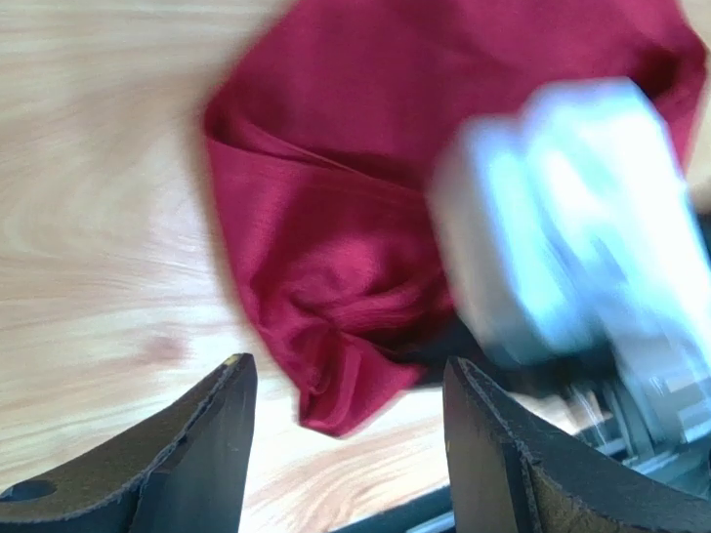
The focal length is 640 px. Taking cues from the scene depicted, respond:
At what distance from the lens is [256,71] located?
22.3cm

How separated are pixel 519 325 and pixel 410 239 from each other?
0.149m

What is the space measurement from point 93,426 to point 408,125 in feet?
0.551

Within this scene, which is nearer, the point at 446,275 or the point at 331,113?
the point at 331,113

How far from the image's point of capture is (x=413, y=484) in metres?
0.325

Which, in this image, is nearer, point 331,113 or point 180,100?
point 180,100

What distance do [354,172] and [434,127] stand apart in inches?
1.70

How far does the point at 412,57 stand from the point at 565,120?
0.458ft

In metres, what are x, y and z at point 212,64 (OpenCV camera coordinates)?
(-0.048, -0.067, 0.215)

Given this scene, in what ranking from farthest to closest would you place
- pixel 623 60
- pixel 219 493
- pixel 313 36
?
pixel 623 60, pixel 313 36, pixel 219 493

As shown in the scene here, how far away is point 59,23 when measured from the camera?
0.617ft

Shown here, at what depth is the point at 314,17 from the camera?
22.7 cm

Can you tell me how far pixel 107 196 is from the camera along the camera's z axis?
0.208 metres

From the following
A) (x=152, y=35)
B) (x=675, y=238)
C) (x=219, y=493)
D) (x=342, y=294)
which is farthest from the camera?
(x=342, y=294)

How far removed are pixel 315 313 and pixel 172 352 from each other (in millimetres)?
59

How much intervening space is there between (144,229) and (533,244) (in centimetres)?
14.5

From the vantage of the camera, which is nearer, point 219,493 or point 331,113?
point 219,493

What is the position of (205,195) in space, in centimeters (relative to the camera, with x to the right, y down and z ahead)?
(-5.3, -2.5, 22.6)

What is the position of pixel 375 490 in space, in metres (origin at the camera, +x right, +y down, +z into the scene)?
(0.010, 0.112, 0.312)

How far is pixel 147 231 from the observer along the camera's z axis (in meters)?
0.219

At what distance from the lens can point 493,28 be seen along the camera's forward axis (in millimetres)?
271

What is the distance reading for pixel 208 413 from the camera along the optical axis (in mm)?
103

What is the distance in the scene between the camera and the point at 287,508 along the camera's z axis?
0.936ft
